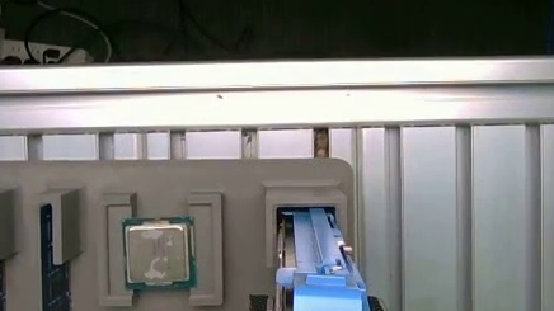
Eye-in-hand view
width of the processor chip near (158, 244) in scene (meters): 0.04
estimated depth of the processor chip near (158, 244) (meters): 0.26
